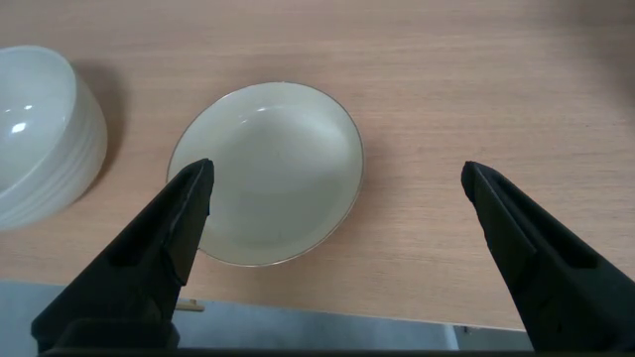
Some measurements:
The scene depth at the surface at (237, 93) is 0.284 metres.
From the camera's viewpoint, the closer of the surface at (208, 64) and the shallow dish at (268, 174) is the shallow dish at (268, 174).
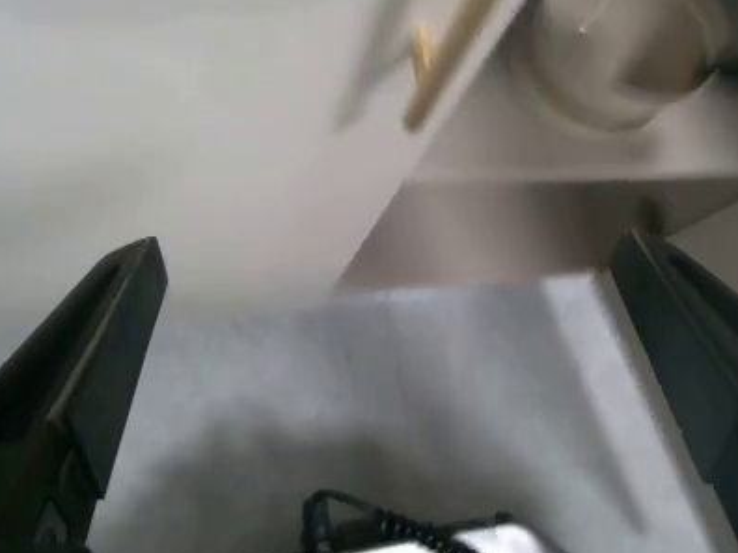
The scene depth at the surface at (599, 246) is 0.778 metres.
From the camera's viewpoint, the closer of the surface at (414, 416) and the surface at (256, 259) is the surface at (256, 259).
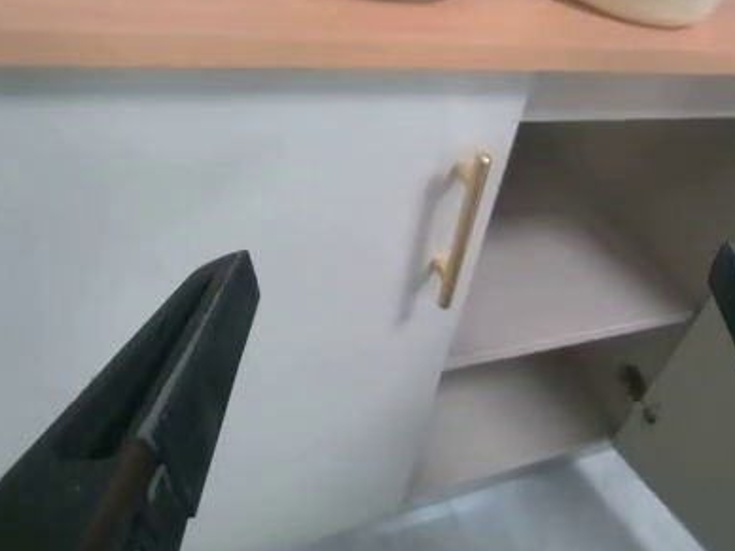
The scene depth at the surface at (497, 546) is 0.898 metres.
From the camera's viewpoint, the closer of the surface at (29, 381) and the surface at (237, 89) is the surface at (237, 89).
